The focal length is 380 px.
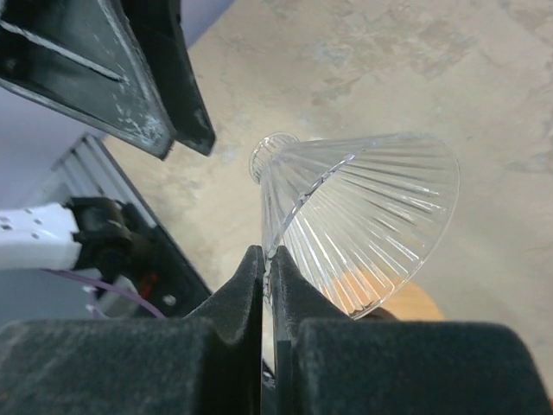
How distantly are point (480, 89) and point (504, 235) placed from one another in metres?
0.187

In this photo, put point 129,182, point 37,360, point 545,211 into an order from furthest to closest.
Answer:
point 129,182, point 545,211, point 37,360

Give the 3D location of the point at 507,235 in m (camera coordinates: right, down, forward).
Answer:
(0.251, 0.031, 0.407)

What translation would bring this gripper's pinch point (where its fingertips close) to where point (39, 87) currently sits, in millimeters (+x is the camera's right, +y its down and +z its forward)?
(-99, -69, 11)

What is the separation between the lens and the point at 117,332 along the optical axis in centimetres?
3.3

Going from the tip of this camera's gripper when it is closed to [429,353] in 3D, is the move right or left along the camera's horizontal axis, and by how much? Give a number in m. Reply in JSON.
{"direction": "right", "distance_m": 0.017}

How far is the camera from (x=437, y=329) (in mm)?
33

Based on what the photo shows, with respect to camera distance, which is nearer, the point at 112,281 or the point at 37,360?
the point at 37,360

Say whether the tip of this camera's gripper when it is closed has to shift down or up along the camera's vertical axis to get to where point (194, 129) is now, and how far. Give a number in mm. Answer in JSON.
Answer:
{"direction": "up", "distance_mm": 62}

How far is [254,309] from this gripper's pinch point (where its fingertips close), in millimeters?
63

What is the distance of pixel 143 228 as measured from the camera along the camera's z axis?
1.882 feet

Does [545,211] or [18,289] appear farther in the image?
[18,289]

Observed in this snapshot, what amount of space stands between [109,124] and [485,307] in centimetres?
39.9

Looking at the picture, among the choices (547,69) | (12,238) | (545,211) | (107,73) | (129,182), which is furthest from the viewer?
(129,182)

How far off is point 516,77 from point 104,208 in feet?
1.734

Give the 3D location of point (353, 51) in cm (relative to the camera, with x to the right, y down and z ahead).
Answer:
(11.3, -22.8, 55.2)

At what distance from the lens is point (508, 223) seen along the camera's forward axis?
1.348 ft

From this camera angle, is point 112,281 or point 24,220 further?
point 112,281

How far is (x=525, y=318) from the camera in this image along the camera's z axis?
1.240ft

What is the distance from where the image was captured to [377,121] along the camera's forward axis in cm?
50.4

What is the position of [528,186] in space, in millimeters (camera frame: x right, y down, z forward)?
(279, -23, 416)

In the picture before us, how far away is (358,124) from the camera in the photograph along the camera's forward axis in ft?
1.682

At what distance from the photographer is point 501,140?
440 mm

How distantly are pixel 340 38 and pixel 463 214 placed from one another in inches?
12.57

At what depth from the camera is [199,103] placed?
215 millimetres

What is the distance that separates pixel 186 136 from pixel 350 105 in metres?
0.361
